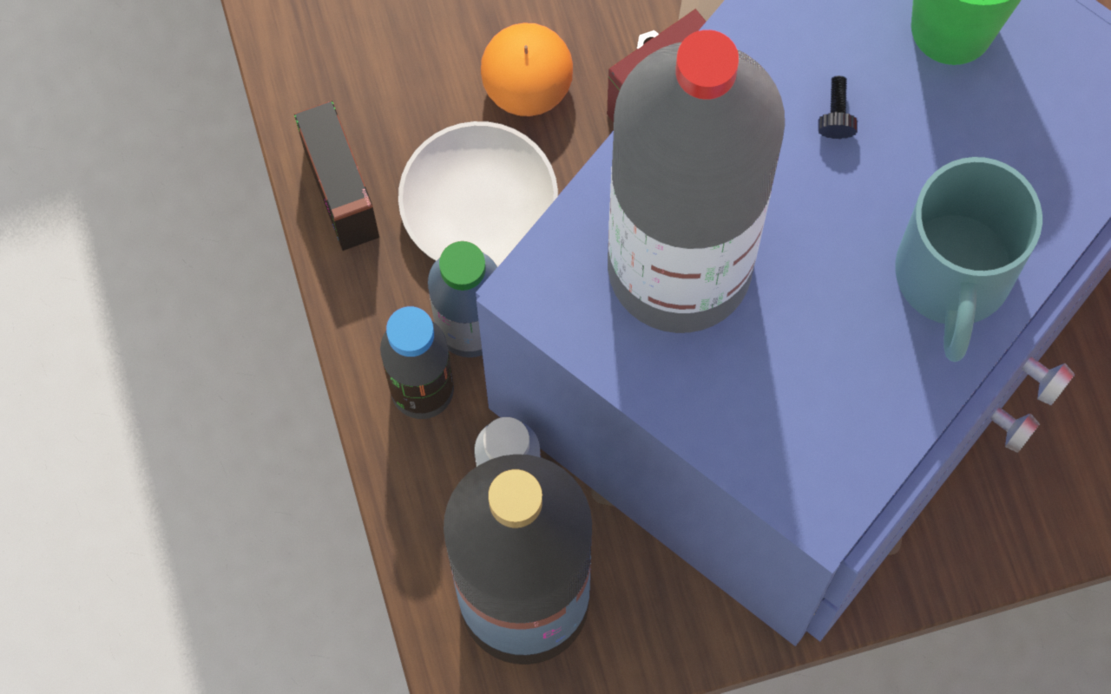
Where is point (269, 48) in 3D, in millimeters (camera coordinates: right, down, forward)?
(-209, -218, 1805)

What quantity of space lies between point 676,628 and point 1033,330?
0.344 meters

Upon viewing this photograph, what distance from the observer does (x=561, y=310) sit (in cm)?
148.7

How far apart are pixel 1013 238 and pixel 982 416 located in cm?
11.2

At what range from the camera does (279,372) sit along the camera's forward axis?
253.3 cm

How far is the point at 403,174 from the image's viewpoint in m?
1.749

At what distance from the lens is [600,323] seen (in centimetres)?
148.5

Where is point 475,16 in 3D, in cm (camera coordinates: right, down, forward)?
(-5.9, -24.2, 181.1)

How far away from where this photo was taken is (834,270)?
1494mm

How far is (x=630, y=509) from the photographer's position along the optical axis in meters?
1.678

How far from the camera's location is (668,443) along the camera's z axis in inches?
57.58

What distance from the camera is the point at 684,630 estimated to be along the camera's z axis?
5.512 feet

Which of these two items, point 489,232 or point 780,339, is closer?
point 780,339

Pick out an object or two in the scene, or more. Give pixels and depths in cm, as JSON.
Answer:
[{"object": "bottle", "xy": [520, 557], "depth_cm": 142.4}]

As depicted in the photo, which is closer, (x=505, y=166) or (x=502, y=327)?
(x=502, y=327)

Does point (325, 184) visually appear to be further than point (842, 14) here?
Yes

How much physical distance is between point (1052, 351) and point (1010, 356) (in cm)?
25.9

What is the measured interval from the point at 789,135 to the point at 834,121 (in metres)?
0.035
